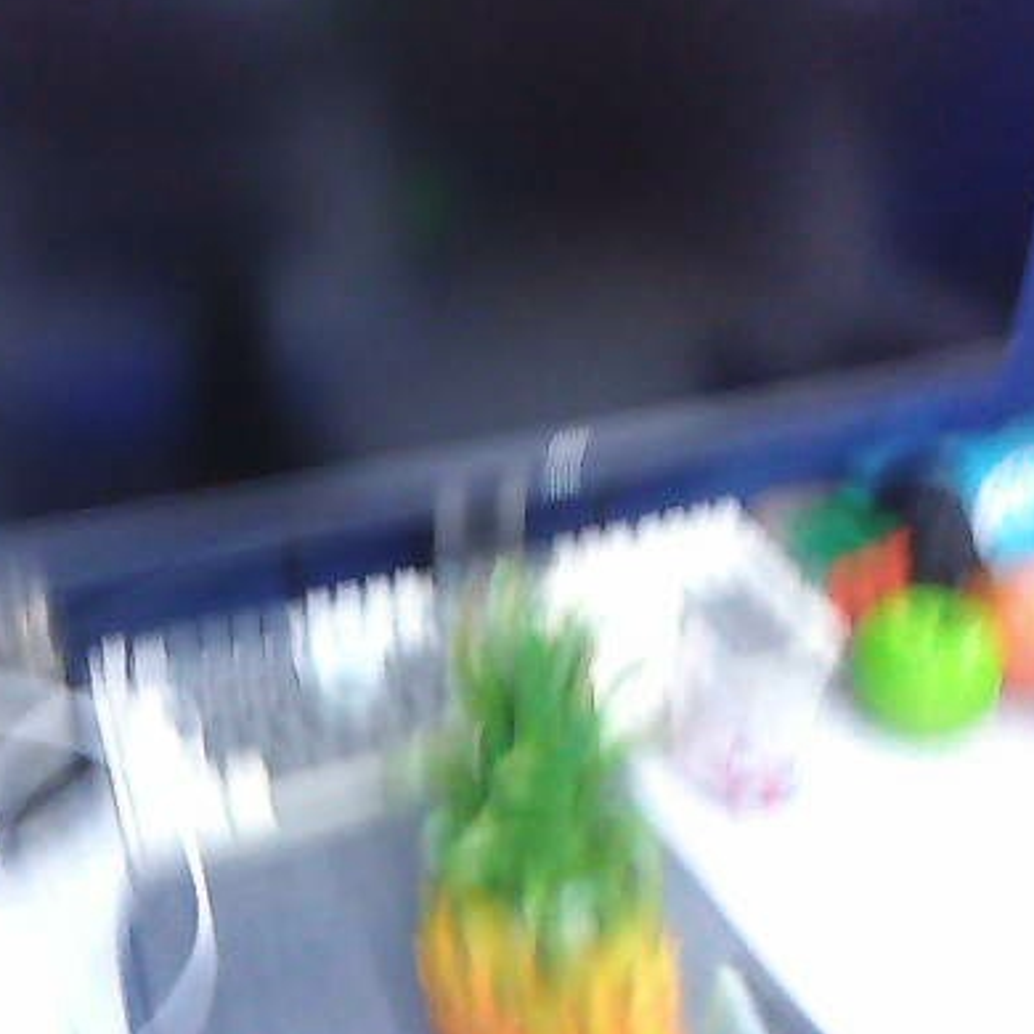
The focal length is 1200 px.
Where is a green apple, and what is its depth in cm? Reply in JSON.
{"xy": [923, 653], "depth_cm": 67.0}
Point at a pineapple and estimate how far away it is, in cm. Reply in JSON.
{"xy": [547, 950], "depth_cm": 40.8}
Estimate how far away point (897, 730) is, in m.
0.694
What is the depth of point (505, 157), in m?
0.549
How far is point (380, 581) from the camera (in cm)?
74.4
